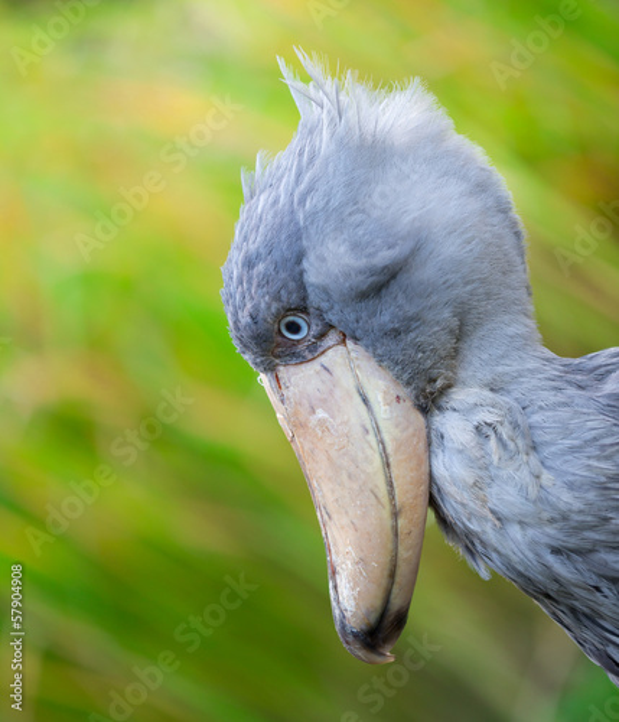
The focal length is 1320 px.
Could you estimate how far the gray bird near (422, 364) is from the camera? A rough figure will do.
About 83 centimeters.
